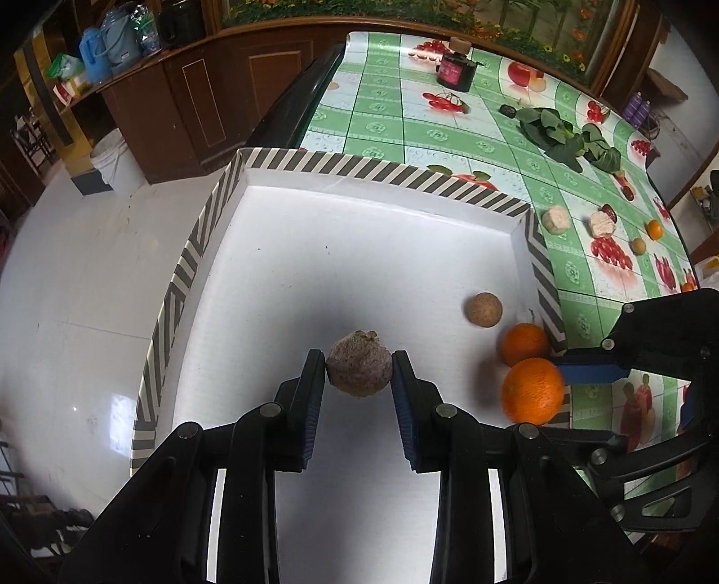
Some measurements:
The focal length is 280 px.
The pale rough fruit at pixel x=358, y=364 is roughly 27 millimetres across.
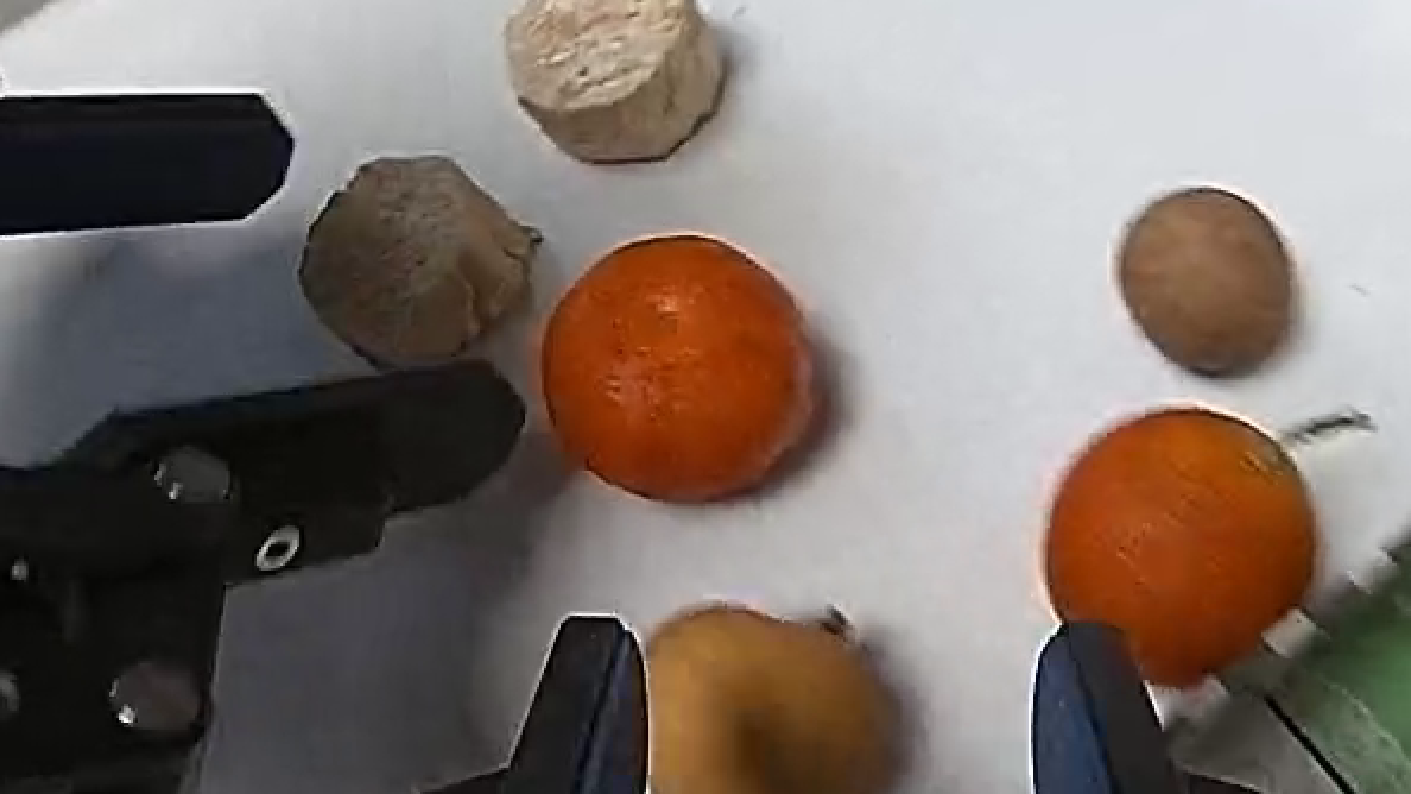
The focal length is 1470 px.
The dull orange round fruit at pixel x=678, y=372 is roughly 33 millimetres across.
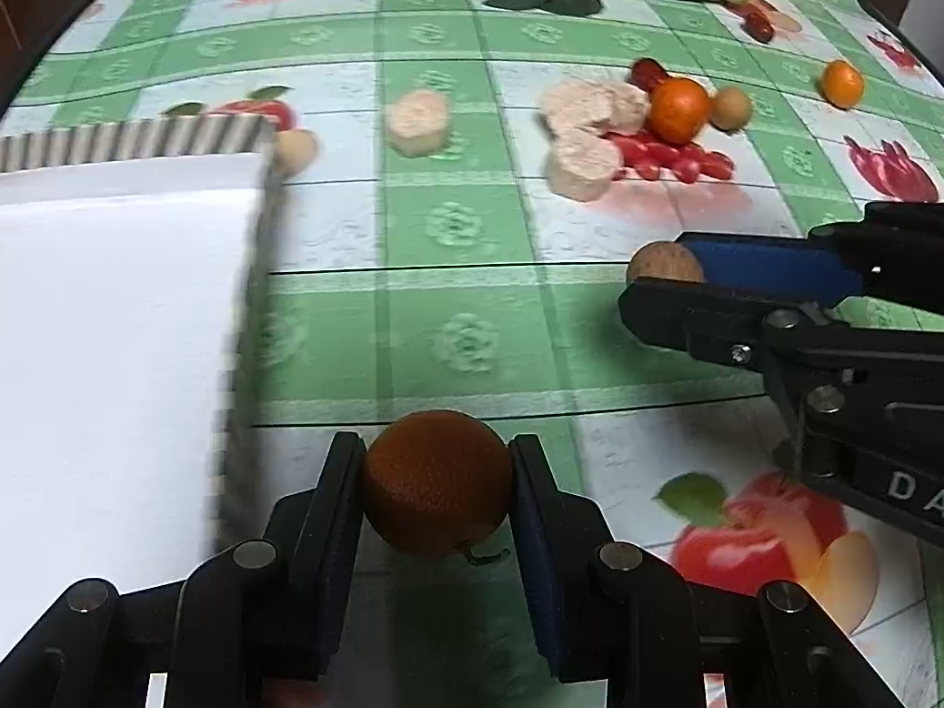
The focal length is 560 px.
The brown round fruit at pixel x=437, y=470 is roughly 30 millimetres across.
